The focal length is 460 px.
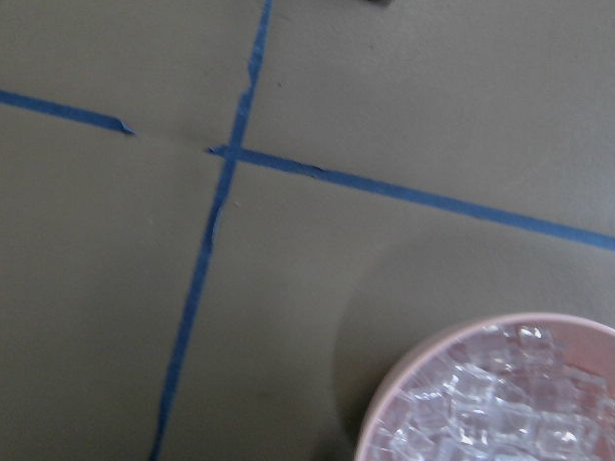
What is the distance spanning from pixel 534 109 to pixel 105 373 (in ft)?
1.237

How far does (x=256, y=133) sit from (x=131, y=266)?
5.33 inches

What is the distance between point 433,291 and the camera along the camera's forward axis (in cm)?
35.0

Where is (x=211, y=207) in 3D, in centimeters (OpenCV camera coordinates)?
(-7.2, -1.7, 34.6)

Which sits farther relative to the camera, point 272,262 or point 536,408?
point 272,262

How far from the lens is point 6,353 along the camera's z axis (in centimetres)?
34.3

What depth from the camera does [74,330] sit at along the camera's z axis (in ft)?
1.128

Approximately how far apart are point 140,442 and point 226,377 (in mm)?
80

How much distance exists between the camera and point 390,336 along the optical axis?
0.349 meters

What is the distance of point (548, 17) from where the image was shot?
35.0 centimetres

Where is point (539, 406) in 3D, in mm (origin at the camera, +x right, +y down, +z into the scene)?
(147, 112, 294)

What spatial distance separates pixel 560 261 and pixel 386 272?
13.2 centimetres

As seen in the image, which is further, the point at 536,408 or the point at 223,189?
the point at 223,189

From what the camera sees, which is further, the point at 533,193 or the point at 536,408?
the point at 533,193

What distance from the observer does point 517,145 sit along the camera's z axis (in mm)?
351

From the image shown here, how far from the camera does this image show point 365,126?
0.348m

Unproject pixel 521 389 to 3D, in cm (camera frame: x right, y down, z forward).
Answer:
(13.7, 10.2, 29.8)

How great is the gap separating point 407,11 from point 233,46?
5.25 inches

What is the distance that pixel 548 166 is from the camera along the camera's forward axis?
0.351 metres

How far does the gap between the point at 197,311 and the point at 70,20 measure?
0.775 feet

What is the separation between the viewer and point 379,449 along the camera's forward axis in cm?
30.1
